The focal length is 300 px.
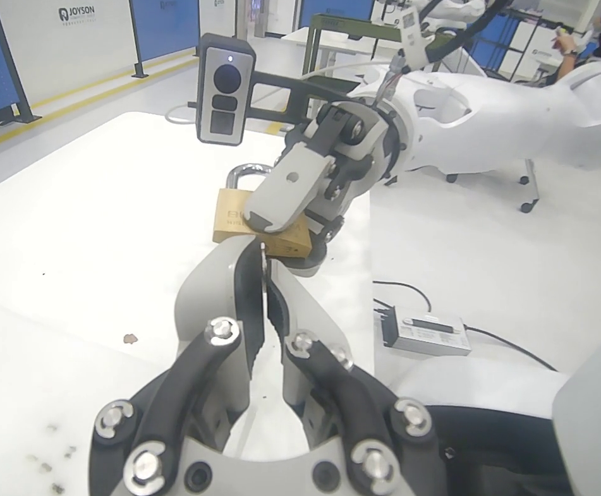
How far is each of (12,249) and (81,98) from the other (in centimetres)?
272.8

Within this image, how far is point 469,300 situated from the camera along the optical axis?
128.4cm

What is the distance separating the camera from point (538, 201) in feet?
6.446

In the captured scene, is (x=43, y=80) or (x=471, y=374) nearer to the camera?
(x=471, y=374)

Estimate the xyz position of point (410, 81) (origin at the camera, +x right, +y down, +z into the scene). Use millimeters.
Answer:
(94, -142, 269)

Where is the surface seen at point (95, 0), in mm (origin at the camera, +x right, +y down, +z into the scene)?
(-1646, -2015, 2248)

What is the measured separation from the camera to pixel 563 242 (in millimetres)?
1775

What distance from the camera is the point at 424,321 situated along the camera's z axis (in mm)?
1062

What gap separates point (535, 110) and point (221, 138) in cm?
32.8

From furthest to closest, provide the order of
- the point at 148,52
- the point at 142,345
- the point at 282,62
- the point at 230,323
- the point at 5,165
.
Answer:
the point at 282,62
the point at 148,52
the point at 5,165
the point at 142,345
the point at 230,323

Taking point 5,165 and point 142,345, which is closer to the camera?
point 142,345

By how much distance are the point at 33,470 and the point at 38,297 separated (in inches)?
6.97

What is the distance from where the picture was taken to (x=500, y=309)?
127.1 cm

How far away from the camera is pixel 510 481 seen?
541 mm

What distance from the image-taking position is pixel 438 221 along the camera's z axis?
171.4 centimetres

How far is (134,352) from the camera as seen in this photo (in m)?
0.266

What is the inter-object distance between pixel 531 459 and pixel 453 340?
0.467 meters
